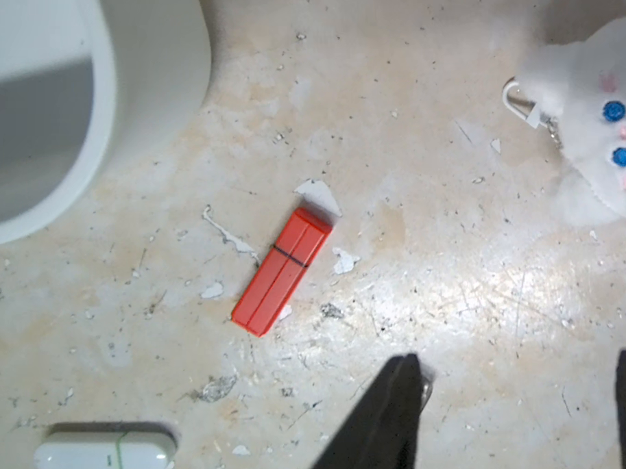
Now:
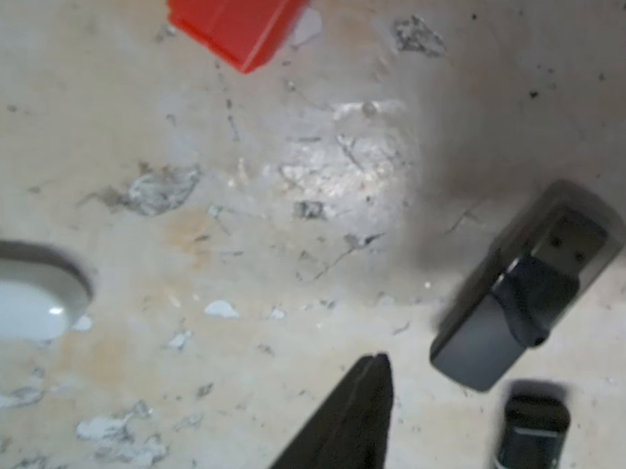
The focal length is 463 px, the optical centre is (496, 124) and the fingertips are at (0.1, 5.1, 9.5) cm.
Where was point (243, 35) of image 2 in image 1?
[259, 323]
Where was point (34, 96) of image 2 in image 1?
[167, 351]
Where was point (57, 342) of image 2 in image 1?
out of view
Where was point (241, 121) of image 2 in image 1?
[256, 353]
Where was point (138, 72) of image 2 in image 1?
[213, 337]
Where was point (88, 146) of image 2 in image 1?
[187, 371]
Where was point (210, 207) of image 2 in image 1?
[240, 395]
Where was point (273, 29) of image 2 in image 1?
[271, 319]
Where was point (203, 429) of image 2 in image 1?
out of view
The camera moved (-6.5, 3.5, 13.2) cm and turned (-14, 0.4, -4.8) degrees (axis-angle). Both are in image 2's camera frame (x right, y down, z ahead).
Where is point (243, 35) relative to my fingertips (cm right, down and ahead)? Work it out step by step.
Same point in image 1: (259, 323)
Lens distortion: small, but non-square pixels can throw off triangulation
Estimated depth ≈ 7.7 cm
Right of the camera = (x − centre x) × depth / focal length = (243 − 496) × 7.7 / 463 = -4.2 cm
Down from the camera = (y − centre y) × depth / focal length = (35 − 124) × 7.7 / 463 = -1.5 cm
Offset = (right, down, depth) − fingertips = (-4.2, -1.5, 7.7) − (0.1, 5.1, 9.5) = (-4.3, -6.6, -1.8) cm
Would the fingertips close on that exact spot? no
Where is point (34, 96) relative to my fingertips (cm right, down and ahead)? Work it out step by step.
Same point in image 1: (167, 351)
Lens distortion: small
With the camera's turn undone = (167, 351) rotated by (14, -0.4, 4.8) degrees = (175, 199)
Parallax in x = 175 − 34 = 141 px
Pixels from centre = 175 − 496 = -321 px
Depth = (focal length × move right − pixels from centre × move ahead) / parallax = (463 × (-6.5) − (-321) × 13.2) / 141 = (-3009.5 − (-4237.2)) / 141 = 1227.7 / 141 = 8.7 cm
Right of the camera = (x − centre x) × depth / focal length = (34 − 496) × 8.7 / 463 = -8.7 cm
Down from the camera = (y − centre y) × depth / focal length = (96 − 124) × 8.7 / 463 = -0.5 cm
Offset = (right, down, depth) − fingertips = (-8.7, -0.5, 8.7) − (0.1, 5.1, 9.5) = (-8.8, -5.6, -0.8) cm
Would the fingertips close on that exact spot? no
